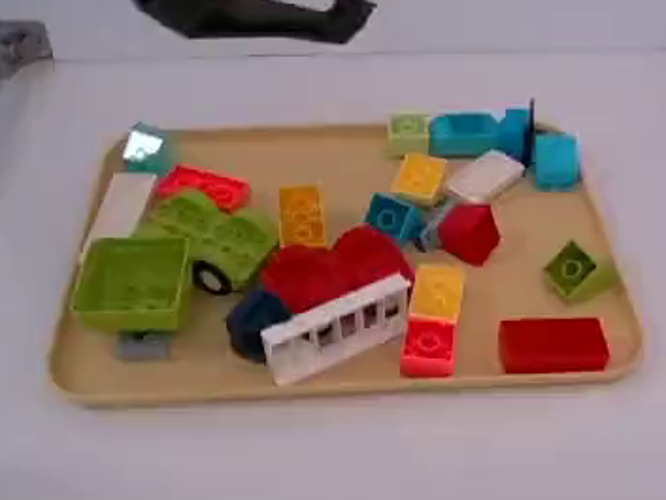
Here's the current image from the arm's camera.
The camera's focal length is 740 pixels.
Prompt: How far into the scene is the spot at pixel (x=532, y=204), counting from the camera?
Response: Maybe 57.3 centimeters.

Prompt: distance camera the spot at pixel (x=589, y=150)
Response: 62.8 centimeters or so.

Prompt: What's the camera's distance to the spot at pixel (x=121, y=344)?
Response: The spot at pixel (x=121, y=344) sits about 47.5 centimeters away.

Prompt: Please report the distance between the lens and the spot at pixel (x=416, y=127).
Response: About 61.3 centimeters.

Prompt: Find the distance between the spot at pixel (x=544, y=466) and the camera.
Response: It's about 41.3 centimeters away.

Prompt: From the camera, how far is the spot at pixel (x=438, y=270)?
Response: About 49.4 centimeters from the camera.

